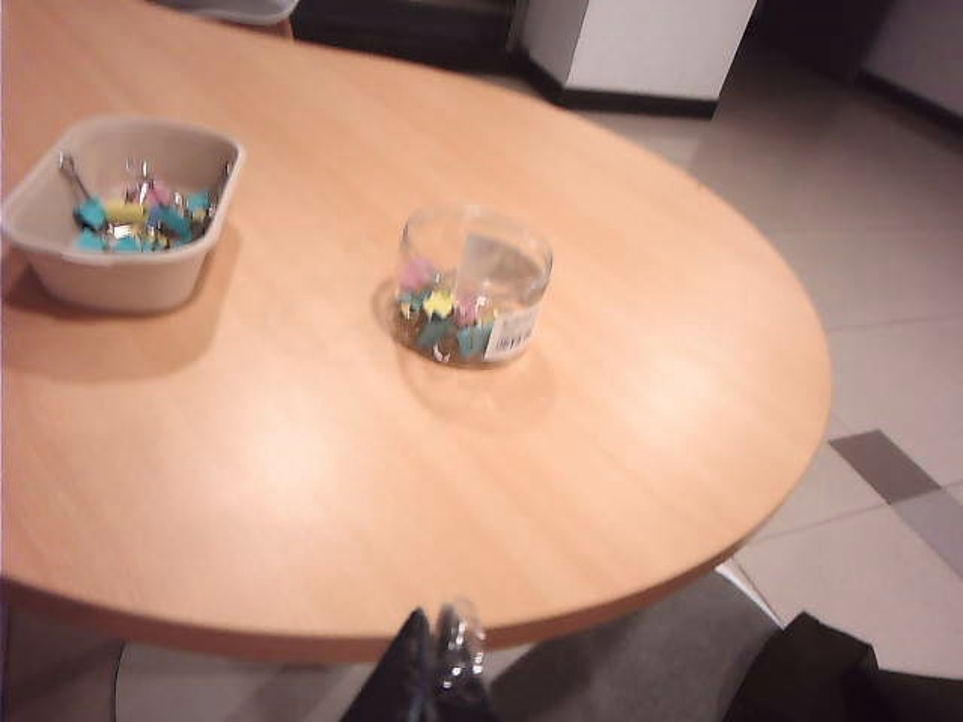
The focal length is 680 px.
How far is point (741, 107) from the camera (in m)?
3.905
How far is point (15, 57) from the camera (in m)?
0.660
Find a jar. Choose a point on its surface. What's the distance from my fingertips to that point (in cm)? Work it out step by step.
Where the fingertips would meet: pixel (426, 625), depth ≈ 9.6 cm
Jar: pixel (474, 288), depth ≈ 41.8 cm
Forward = object depth − fingertip depth = 41.8 − 9.6 = 32.2 cm
Right of the fingertips ≈ -0.1 cm
Down from the fingertips ≈ -8.1 cm
Straight-line distance = √(forward² + right² + down²) = √(32.2² + (-0.1)² + (-8.1)²) = 33.2 cm
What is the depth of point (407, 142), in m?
0.707
